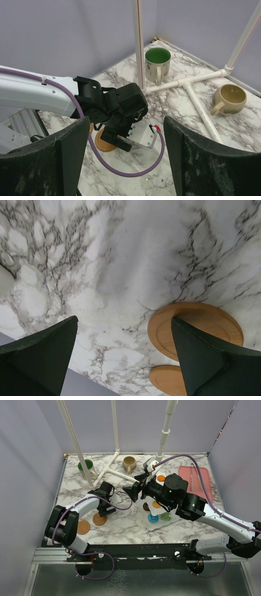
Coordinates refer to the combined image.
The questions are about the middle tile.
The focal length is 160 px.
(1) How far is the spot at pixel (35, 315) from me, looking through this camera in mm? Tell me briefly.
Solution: The spot at pixel (35, 315) sits about 251mm away.
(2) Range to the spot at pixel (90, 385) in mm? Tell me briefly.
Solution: Its depth is about 410mm.
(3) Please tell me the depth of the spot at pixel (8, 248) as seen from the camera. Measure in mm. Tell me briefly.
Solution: The camera is 170mm from the spot at pixel (8, 248).
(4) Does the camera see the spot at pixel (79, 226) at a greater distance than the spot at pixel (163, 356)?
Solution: No.
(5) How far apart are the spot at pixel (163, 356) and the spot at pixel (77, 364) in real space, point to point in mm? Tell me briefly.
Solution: roughly 210mm
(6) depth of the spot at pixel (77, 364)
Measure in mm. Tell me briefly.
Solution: Approximately 336mm.
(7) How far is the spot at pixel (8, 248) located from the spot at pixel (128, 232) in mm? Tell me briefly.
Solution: Just about 141mm.
